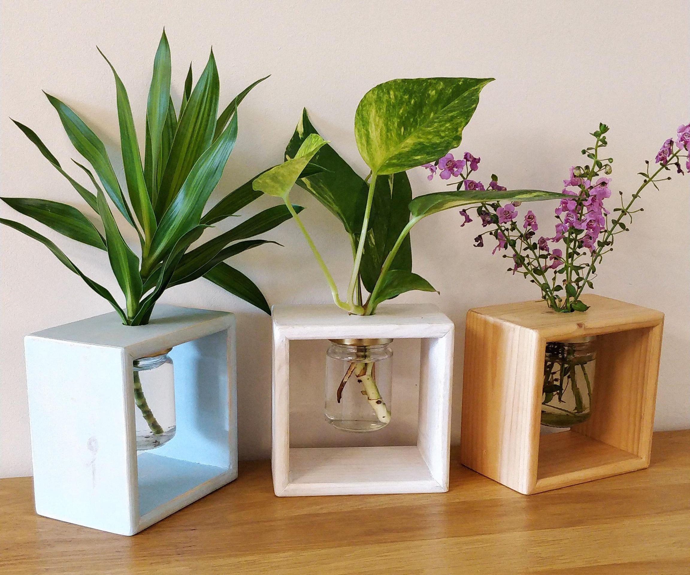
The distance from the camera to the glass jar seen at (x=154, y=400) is 67.4 cm.
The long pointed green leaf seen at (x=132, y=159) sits 66.5 cm from the camera.
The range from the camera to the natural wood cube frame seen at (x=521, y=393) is 67.6 cm.
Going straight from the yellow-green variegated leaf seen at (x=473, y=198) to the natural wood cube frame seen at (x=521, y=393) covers 14.9 cm.
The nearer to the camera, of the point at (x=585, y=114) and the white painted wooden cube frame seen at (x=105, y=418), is the white painted wooden cube frame seen at (x=105, y=418).
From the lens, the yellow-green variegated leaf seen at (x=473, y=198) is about 62.5 cm away.
